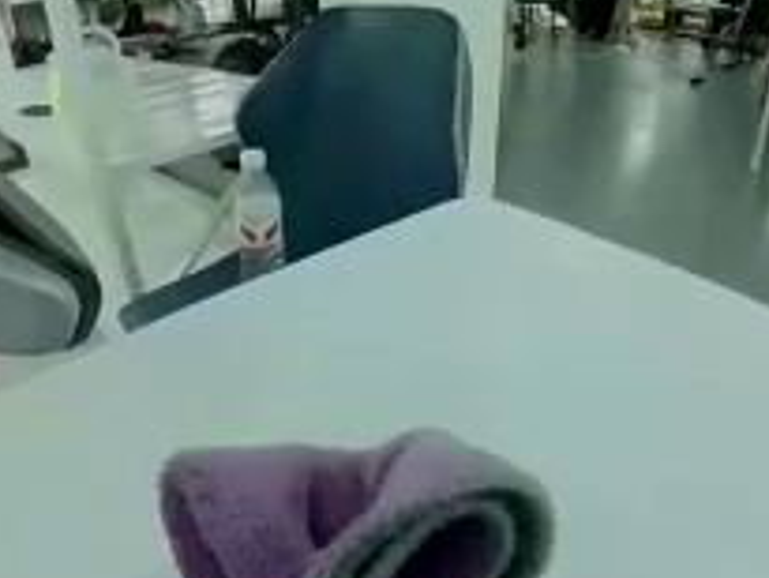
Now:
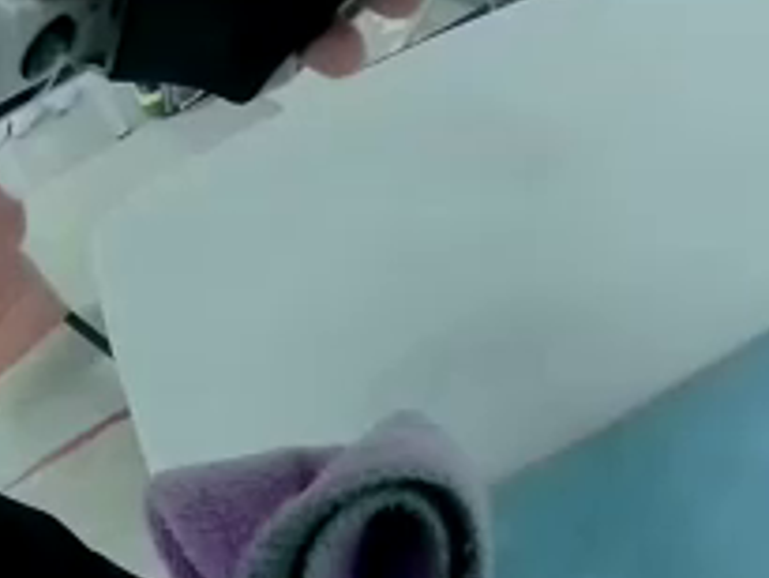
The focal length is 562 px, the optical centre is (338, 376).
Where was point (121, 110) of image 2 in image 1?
out of view
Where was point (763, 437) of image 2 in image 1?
out of view
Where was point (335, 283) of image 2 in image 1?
out of view
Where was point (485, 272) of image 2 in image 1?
out of view
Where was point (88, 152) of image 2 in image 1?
out of view
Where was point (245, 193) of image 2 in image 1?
out of view
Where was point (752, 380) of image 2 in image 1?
out of view
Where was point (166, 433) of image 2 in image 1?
out of view
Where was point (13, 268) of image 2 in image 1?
out of view
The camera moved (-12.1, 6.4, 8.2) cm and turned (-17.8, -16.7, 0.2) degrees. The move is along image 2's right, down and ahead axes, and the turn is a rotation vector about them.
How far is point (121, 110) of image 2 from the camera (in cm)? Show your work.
Same point in image 1: out of view, so can't triangulate
Depth by eye ~ 209.3 cm
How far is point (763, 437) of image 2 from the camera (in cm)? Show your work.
Same point in image 1: out of view, so can't triangulate
Depth by eye ~ 13.1 cm
